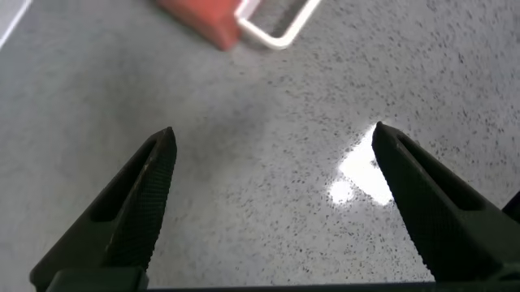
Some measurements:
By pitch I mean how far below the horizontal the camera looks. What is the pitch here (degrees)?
85 deg.
